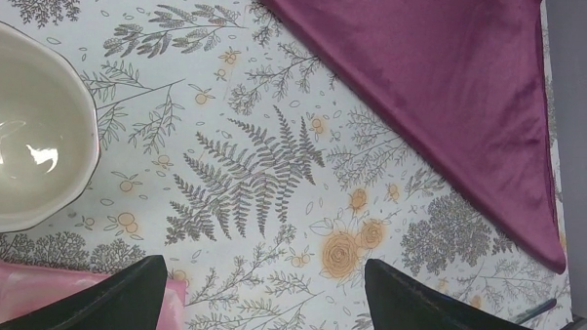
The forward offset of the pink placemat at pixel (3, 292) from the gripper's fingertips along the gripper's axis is 1.3 inches.
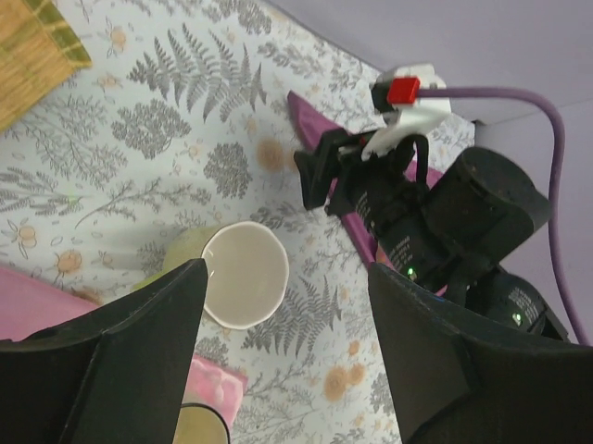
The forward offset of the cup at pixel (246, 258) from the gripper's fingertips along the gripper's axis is 4.2 inches.
